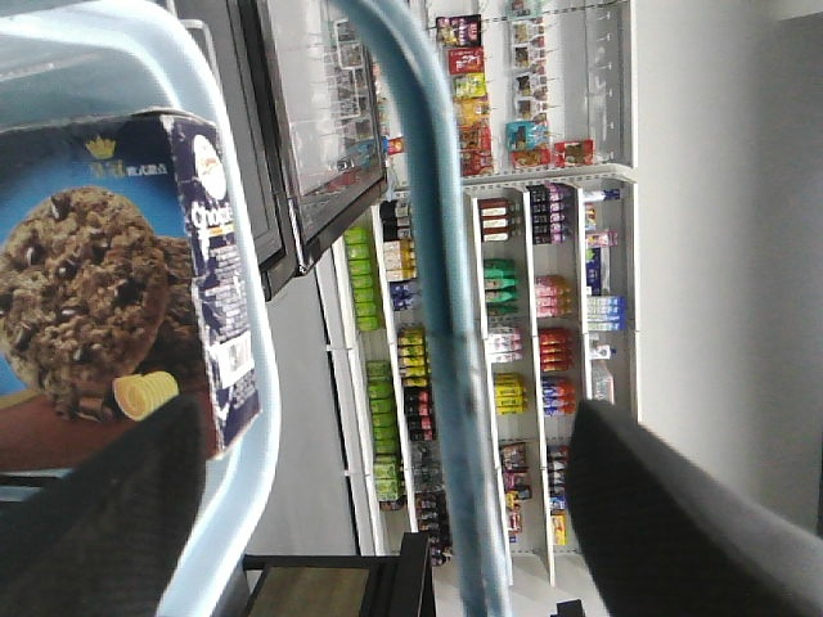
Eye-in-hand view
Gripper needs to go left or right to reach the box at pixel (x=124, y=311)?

left

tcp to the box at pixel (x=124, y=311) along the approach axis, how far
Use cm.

11

